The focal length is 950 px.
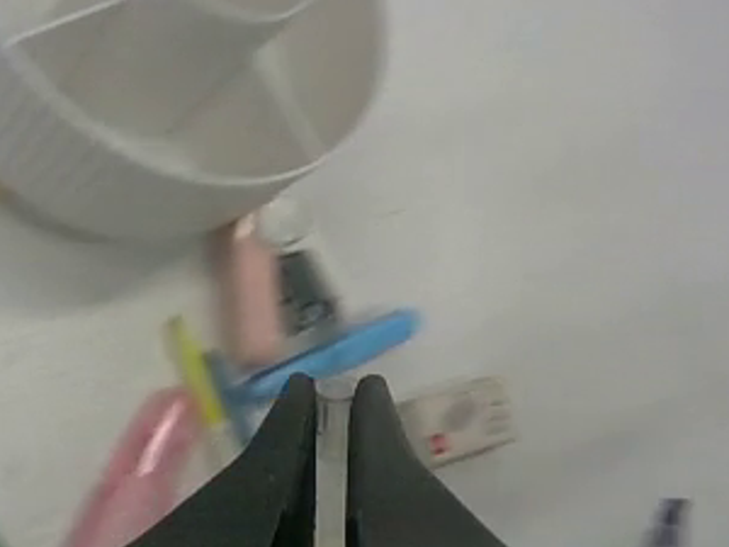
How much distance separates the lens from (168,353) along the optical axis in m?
0.37

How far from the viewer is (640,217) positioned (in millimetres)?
554

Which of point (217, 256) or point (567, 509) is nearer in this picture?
point (217, 256)

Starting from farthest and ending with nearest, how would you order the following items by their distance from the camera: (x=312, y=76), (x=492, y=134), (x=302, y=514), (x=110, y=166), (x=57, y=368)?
(x=492, y=134), (x=312, y=76), (x=57, y=368), (x=110, y=166), (x=302, y=514)

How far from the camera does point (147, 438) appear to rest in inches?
13.84

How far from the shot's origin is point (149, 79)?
0.32 meters

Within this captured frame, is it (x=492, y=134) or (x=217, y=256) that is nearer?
(x=217, y=256)

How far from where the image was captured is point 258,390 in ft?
1.23

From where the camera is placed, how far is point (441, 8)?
50.8cm

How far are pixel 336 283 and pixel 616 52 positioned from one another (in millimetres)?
289

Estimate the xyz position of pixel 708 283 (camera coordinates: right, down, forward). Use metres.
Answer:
(0.210, 0.006, 0.573)

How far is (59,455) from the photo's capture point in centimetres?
33.7

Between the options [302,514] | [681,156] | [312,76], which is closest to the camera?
[302,514]

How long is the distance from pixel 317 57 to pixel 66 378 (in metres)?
0.15

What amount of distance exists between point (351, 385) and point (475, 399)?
5.9 centimetres

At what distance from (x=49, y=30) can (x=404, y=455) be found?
8.34 inches

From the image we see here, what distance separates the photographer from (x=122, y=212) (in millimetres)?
319

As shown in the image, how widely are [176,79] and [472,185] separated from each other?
0.21m

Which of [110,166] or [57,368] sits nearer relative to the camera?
[110,166]

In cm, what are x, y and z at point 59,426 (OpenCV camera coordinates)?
(-10.9, 5.5, 34.0)

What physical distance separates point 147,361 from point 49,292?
4.4cm

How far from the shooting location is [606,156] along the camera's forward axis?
55.2 cm

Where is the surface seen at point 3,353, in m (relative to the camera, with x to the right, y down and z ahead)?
(-0.128, 0.028, 0.336)
